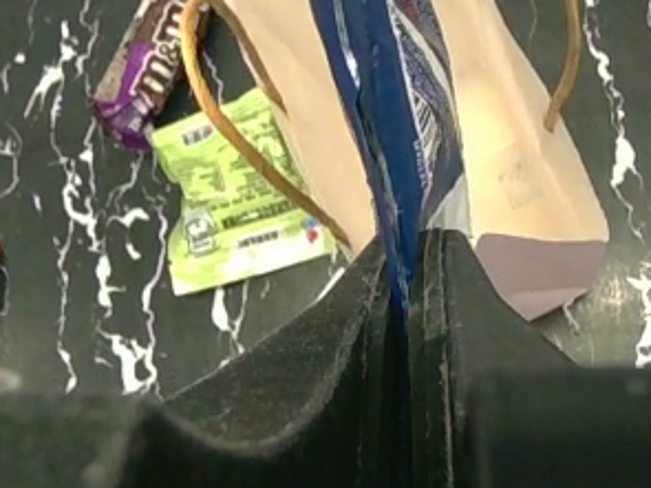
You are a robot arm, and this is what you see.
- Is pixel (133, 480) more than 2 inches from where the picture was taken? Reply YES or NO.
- NO
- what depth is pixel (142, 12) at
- 20.2 inches
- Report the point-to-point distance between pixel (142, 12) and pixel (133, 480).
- 20.1 inches
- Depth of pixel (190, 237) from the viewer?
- 19.8 inches
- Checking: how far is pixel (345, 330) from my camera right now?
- 3.8 inches
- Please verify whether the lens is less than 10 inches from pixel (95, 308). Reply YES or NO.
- NO
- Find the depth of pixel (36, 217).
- 21.5 inches
